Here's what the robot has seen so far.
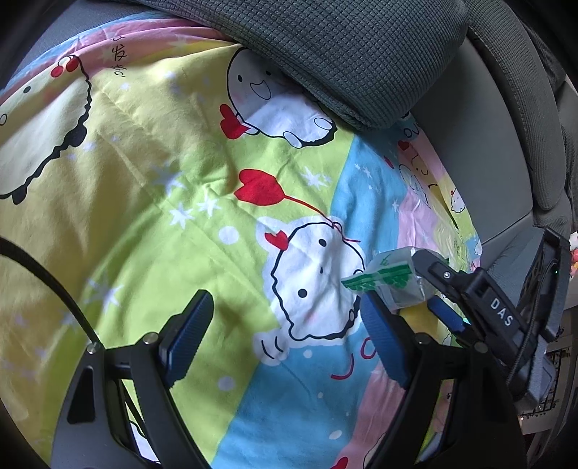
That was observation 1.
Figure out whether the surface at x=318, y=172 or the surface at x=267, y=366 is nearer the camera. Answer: The surface at x=267, y=366
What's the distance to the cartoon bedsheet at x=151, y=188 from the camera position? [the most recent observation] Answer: Around 12.4 centimeters
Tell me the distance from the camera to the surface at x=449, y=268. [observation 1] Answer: Around 12.5 centimeters
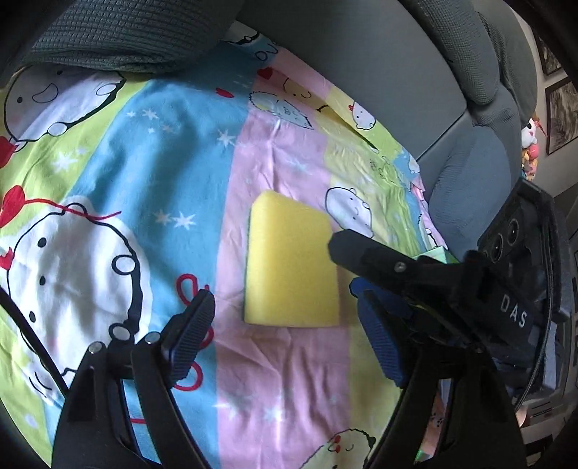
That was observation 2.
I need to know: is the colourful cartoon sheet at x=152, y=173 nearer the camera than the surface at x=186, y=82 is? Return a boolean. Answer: True
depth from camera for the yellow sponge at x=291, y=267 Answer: Around 13.6 centimeters
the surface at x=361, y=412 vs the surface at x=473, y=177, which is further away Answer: The surface at x=473, y=177
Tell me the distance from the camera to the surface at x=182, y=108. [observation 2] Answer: Around 15.9 centimeters
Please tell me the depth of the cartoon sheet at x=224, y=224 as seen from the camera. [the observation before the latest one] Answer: Around 13.7 centimeters
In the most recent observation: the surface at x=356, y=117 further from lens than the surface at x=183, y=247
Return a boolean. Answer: True
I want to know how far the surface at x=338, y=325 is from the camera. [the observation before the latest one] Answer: Around 15.9 centimeters
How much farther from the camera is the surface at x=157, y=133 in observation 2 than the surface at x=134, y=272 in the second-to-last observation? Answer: 2.7 centimeters
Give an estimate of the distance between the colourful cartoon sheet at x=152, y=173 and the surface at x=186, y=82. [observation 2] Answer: Around 14.3 centimeters
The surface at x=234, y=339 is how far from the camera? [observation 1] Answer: Around 12.2 centimeters
